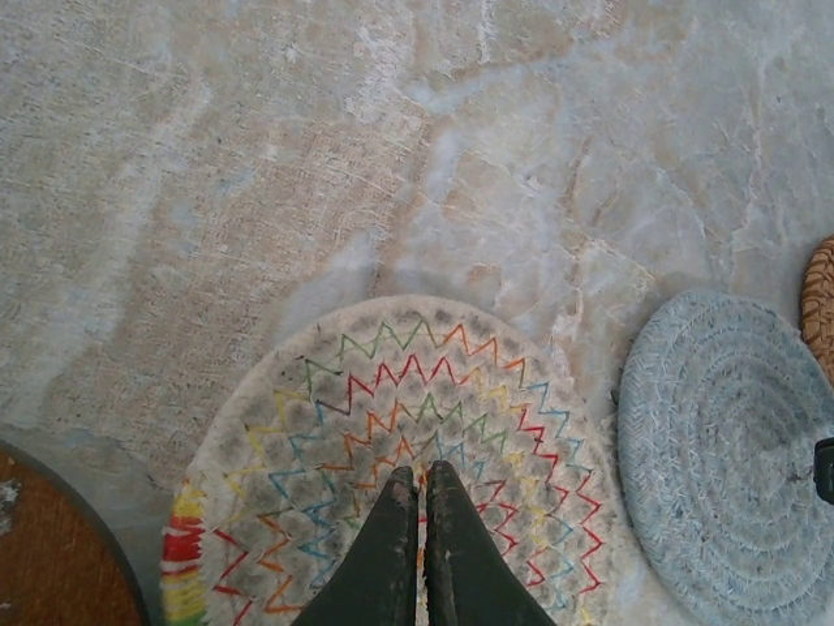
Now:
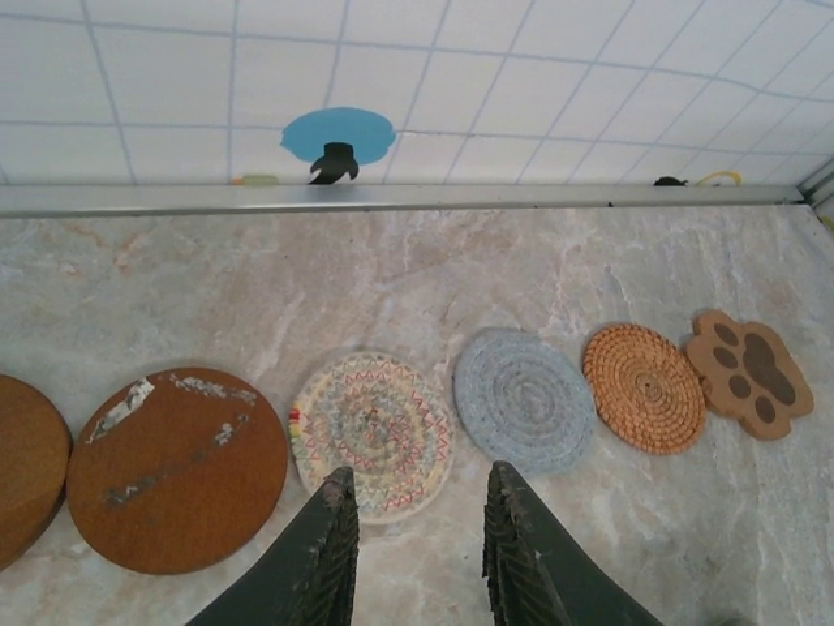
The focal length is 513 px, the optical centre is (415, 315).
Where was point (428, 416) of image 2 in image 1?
[557, 474]
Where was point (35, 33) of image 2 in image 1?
out of view
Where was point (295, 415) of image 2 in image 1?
[183, 543]
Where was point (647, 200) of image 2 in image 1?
out of view
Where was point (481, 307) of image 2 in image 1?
[638, 174]
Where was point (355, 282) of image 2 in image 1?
[360, 75]
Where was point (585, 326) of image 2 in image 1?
[797, 230]
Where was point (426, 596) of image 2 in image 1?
out of view
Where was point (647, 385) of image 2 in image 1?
out of view
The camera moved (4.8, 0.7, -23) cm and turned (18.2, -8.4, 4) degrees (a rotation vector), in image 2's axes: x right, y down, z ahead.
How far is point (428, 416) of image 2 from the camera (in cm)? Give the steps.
Match in image 1: (557, 474)
Lens distortion: small
Without the rotation = (557, 474) rotated by (-18.2, 8.4, -4) degrees = (697, 681)
Shift in x = 697 - 428 = 269 px
Pixels from centre = 697 - 415 = 282 px
Depth = (focal length * move right - pixels from centre * move ahead) / shift = (513 * 4.8 - 282 * (-23)) / 269 = (2462.4 - (-6486)) / 269 = 8948.4 / 269 = 33.3 cm
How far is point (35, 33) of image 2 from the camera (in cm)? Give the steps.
Match in image 1: out of view, so can't triangulate
Estimated depth ~ 28.2 cm
